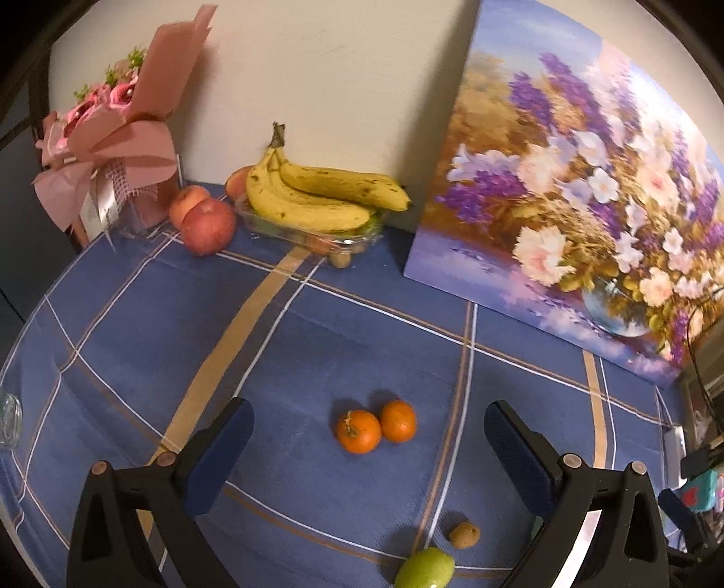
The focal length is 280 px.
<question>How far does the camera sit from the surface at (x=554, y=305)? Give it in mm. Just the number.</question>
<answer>296</answer>
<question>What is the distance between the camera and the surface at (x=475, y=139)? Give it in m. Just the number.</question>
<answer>0.220</answer>
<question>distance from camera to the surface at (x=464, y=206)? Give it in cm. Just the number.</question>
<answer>26.7</answer>
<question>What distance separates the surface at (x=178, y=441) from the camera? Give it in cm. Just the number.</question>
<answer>18.3</answer>
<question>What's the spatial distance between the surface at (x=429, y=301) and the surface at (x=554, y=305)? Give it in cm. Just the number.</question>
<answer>16.9</answer>
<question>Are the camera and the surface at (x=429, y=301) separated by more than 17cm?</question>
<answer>yep</answer>
